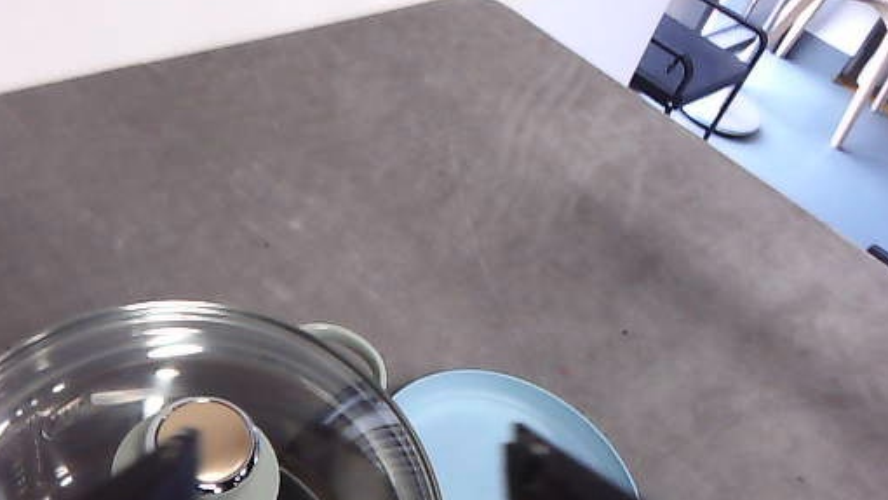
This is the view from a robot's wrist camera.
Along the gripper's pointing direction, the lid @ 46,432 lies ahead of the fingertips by 23.1 cm.
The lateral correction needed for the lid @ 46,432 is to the left.
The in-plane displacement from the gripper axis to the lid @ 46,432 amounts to 15.4 cm left and 13.3 cm down.
